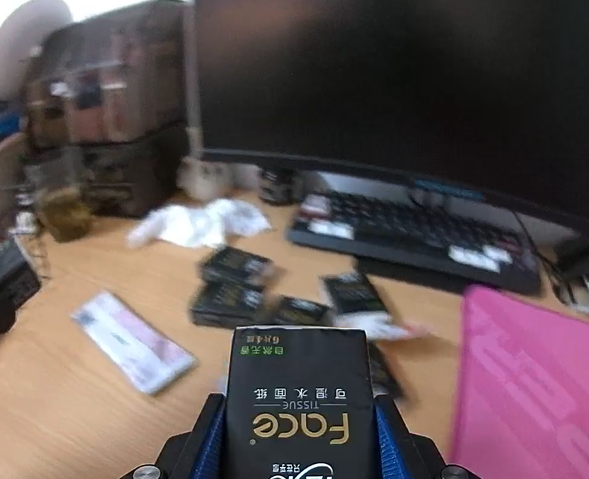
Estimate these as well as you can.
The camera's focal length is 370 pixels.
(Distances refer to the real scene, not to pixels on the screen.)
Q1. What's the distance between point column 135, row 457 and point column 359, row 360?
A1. about 18.8cm

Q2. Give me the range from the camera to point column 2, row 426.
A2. about 20.2cm

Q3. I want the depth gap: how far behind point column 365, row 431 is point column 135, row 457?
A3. about 10.6cm

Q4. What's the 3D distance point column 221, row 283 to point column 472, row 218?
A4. about 34.9cm

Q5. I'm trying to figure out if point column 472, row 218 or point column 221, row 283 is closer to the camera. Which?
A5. point column 221, row 283

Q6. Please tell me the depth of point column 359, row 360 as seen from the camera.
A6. about 11.0cm

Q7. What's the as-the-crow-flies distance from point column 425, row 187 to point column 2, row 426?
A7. about 44.2cm

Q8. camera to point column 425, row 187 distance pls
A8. about 35.2cm

